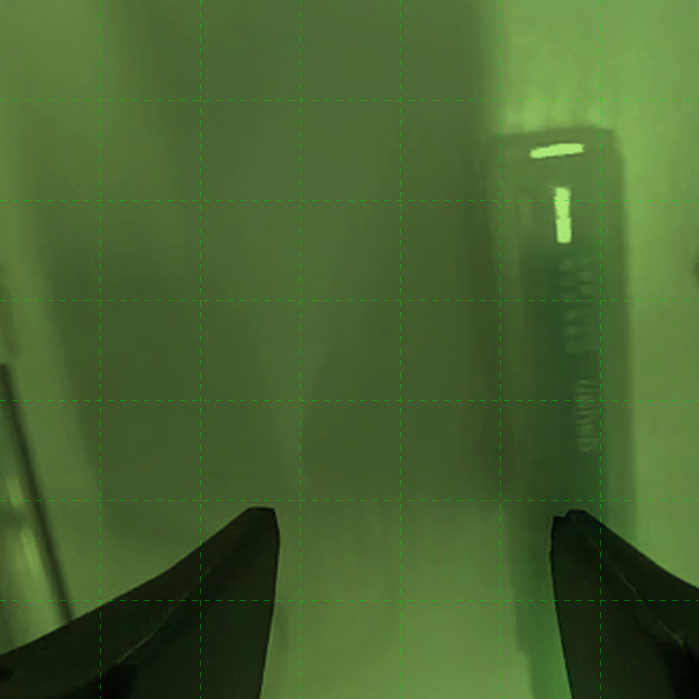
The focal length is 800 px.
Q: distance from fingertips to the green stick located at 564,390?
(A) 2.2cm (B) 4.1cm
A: B
